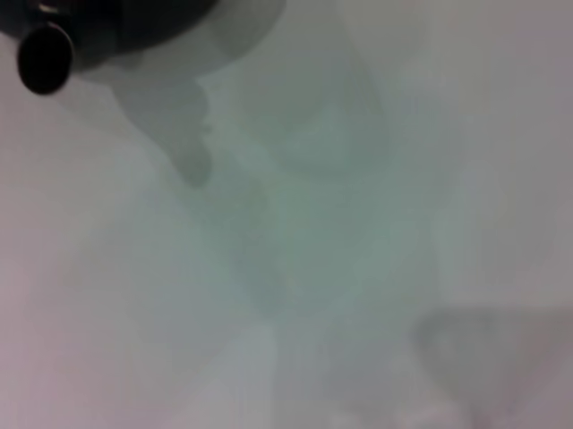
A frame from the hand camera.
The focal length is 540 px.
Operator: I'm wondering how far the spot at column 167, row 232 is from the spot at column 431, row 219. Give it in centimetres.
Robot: About 10.3 centimetres apart.
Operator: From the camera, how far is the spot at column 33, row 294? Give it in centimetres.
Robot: Estimated at 19.4 centimetres.
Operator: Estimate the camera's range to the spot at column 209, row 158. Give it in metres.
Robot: Its depth is about 0.215 metres.
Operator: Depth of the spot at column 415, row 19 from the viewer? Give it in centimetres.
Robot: The spot at column 415, row 19 sits about 24.4 centimetres away.
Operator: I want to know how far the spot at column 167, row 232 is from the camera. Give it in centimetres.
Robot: About 20.6 centimetres.
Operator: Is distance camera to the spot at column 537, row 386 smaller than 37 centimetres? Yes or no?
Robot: yes
